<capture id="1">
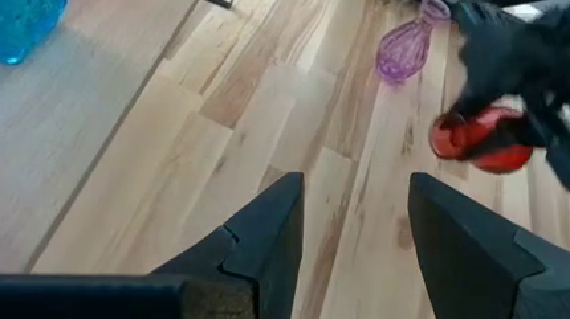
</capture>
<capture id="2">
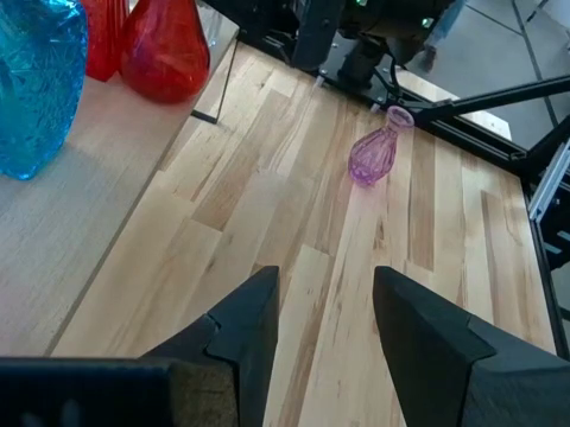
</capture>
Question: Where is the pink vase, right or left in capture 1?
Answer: right

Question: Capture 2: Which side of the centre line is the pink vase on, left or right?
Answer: right

